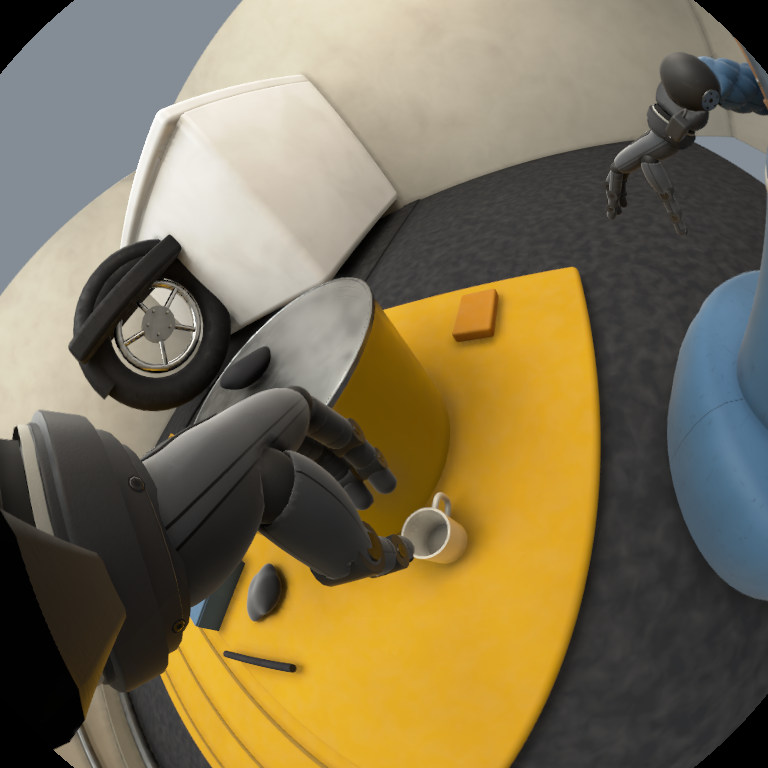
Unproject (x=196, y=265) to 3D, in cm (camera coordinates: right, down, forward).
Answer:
(-133.8, -84.5, 171.4)

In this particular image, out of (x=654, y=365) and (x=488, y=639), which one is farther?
(x=654, y=365)

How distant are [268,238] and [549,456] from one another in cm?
155.4

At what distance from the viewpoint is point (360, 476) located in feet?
0.578

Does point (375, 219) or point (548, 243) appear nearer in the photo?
point (548, 243)

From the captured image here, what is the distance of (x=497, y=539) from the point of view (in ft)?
1.383

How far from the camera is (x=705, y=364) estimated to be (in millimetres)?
236

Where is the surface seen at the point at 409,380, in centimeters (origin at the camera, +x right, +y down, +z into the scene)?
(4.3, -0.6, 49.5)

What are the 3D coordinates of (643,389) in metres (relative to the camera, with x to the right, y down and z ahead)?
(0.525, 0.011, 0.440)

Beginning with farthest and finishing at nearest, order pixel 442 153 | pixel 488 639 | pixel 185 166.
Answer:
pixel 442 153
pixel 185 166
pixel 488 639

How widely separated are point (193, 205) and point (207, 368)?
114.2 cm

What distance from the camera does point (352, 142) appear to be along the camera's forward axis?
5.715 feet

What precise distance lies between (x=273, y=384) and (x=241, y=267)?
4.964ft

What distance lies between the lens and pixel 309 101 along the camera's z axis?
1402mm

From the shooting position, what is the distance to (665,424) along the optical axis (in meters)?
0.376

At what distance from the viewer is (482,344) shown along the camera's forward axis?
0.716m

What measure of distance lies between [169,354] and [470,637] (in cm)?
351.6

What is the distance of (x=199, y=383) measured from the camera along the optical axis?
1.859 meters

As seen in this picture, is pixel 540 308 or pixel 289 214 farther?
pixel 289 214

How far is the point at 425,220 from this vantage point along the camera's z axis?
5.628 ft

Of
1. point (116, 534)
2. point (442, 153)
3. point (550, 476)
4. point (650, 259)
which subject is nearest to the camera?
point (116, 534)

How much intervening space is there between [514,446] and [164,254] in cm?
219.8

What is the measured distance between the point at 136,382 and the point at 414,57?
287.8 centimetres
